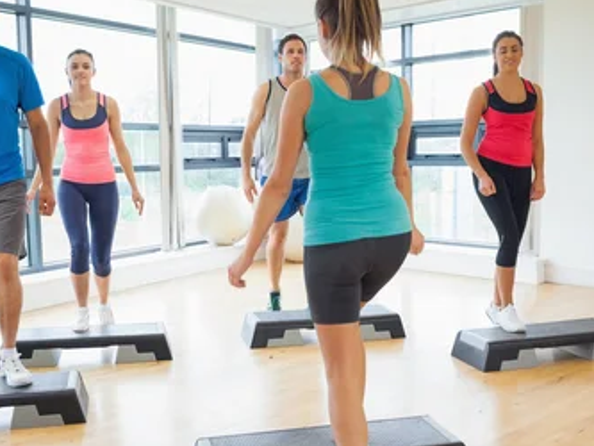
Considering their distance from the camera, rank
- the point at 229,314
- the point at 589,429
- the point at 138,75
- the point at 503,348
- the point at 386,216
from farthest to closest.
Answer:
1. the point at 138,75
2. the point at 229,314
3. the point at 503,348
4. the point at 589,429
5. the point at 386,216

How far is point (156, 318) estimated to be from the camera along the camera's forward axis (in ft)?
16.8

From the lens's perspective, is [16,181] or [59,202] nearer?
[16,181]

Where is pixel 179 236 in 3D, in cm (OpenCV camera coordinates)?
(-111, 13, 700)

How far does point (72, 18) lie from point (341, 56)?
4.85m

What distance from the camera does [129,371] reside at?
3.80m

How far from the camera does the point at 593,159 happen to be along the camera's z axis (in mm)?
6070

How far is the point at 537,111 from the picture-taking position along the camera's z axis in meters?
3.87

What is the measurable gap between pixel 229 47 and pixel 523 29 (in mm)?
2887

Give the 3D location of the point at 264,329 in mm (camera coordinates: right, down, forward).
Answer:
(-185, 607, 4267)

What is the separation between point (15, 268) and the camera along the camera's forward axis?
3094 millimetres

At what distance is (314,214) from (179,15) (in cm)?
556

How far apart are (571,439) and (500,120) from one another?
1.64 m

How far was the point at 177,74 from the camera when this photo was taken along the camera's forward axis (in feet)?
22.6

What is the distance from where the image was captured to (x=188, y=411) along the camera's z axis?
10.5 feet

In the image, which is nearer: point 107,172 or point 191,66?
point 107,172

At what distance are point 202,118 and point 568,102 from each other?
11.3 feet

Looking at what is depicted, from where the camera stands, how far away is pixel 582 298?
5626 millimetres

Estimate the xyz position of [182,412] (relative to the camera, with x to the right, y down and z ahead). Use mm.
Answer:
(-491, 816, 3185)

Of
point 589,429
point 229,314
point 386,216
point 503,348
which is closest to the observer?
point 386,216

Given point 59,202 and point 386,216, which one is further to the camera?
point 59,202

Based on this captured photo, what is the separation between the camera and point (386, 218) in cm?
190

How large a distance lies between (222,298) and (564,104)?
3.18m
